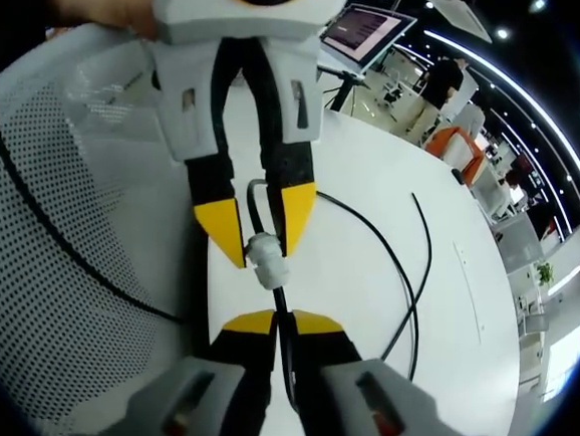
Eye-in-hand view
Looking through the camera, the spot at (399, 217) is about 388 mm away.
Straight-line distance, the spot at (179, 64) to the spot at (399, 217): 426 mm.
The spot at (302, 68) is at a depth of 91 mm.
Depth-wise, the spot at (452, 146) exceeds the spot at (179, 64) by 1518 mm.
Seen from the camera, the spot at (460, 264) lies at a depth of 397 mm.
The spot at (229, 122) appears at a camera distance of 365 mm.
